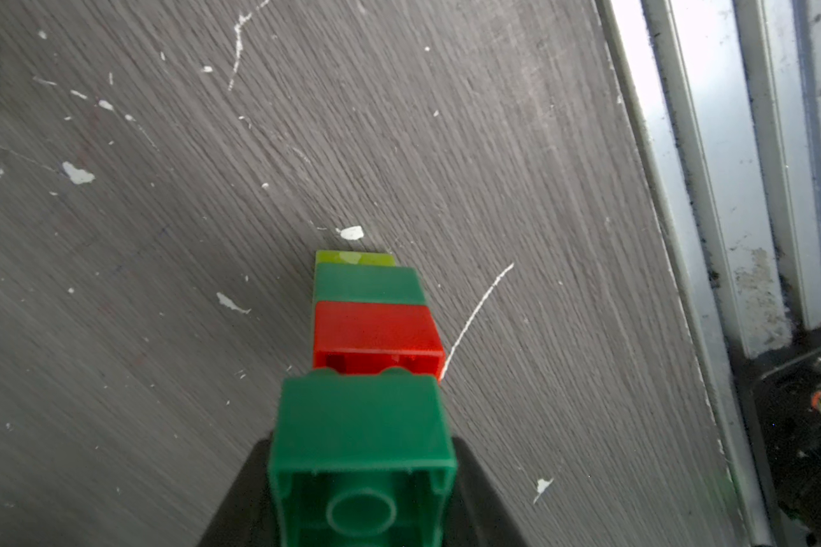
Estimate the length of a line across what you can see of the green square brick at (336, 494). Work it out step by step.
True size ≈ 2.9 cm
Edge pixels: (273, 494), (449, 494)
Size in pixels = 449 - 273 = 176 px
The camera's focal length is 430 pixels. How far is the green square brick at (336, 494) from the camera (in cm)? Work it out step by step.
Depth = focal length * true size / size in pixels = 430 * 2.9 / 176 = 7.1 cm
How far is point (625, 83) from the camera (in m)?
0.163
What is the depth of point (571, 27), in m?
0.154
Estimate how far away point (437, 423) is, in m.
0.081
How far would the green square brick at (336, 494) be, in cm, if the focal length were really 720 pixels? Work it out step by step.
Depth = focal length * true size / size in pixels = 720 * 2.9 / 176 = 11.9 cm
